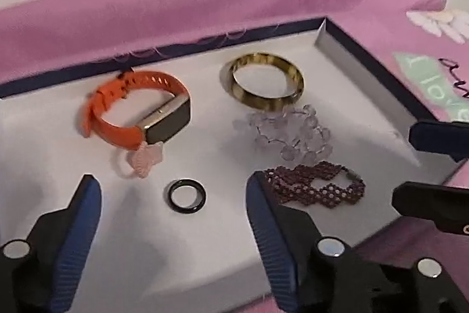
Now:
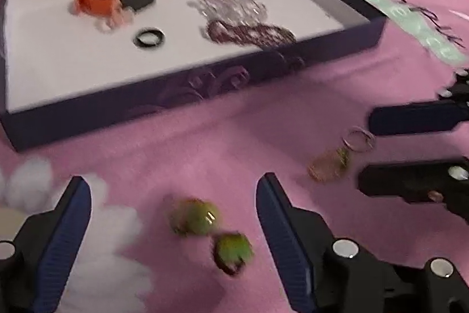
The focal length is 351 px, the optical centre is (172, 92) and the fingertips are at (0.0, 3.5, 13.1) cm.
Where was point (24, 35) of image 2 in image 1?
[16, 156]
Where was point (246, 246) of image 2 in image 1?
out of view
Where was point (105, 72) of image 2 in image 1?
[128, 245]
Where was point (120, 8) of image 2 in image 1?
[145, 143]
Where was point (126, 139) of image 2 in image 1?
out of view
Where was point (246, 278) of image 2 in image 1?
out of view
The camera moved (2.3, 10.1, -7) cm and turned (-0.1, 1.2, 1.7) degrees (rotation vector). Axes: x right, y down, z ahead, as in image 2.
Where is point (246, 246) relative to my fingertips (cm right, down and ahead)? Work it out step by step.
In image 1: out of view, so can't triangulate
Depth ≈ 14.1 cm
Right of the camera ≈ 3.3 cm
Down from the camera ≈ 6.8 cm
Offset = (right, down, depth) - fingertips = (3.3, 6.8, 14.1) - (0.0, 3.5, 13.1) = (3.3, 3.3, 1.0) cm
Between the fingers? no
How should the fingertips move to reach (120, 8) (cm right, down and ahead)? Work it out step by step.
In image 1: (145, 143)
Lens distortion: small
Without the rotation = (145, 143) rotated by (0.1, -1.2, -1.7) degrees = (139, 143)
Disparity in y = 143 - 8 = 135 px
Pixels from centre = 143 - 92 = 51 px
Depth = (focal length × move down - pixels from centre × move ahead) / disparity = (351 × 10.1 - 51 × (-7)) / 135 = (3545.1 - (-357)) / 135 = 3902.1 / 135 = 28.9 cm
Right of the camera ≈ -4.4 cm
Down from the camera ≈ -7.1 cm
Offset = (right, down, depth) - fingertips = (-4.4, -7.1, 28.9) - (0.0, 3.5, 13.1) = (-4.4, -10.6, 15.8) cm
Between the fingers? no
